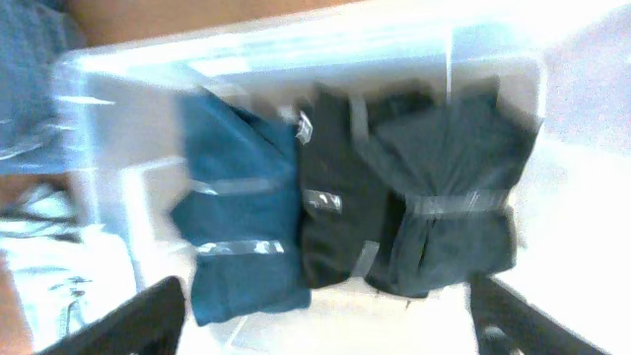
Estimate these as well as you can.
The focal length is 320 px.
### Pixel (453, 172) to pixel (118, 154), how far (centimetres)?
Around 28.1 cm, point to point.

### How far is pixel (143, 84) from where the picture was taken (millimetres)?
About 297 mm.

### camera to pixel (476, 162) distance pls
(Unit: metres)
0.231 m, roughly.

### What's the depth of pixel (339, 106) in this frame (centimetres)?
I'd say 27.1 cm.

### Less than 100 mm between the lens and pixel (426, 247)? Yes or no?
No.

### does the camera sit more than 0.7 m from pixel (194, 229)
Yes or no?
No.

